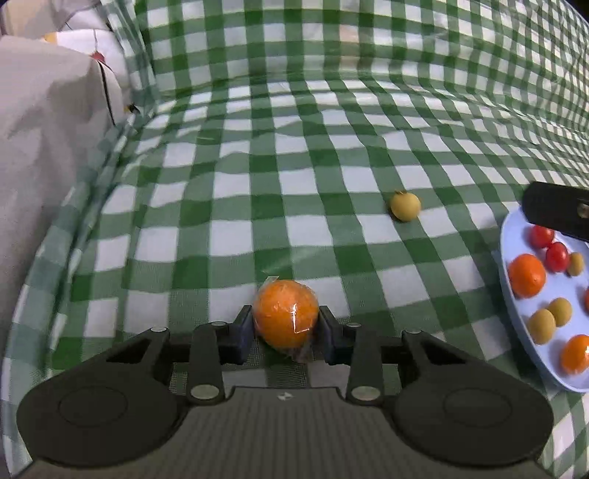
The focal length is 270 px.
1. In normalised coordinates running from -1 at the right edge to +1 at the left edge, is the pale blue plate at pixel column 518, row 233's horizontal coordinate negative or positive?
negative
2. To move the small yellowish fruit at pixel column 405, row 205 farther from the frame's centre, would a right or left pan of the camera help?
left
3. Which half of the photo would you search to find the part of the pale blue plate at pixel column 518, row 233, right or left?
right
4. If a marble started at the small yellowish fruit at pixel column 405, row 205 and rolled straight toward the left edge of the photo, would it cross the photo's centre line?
yes
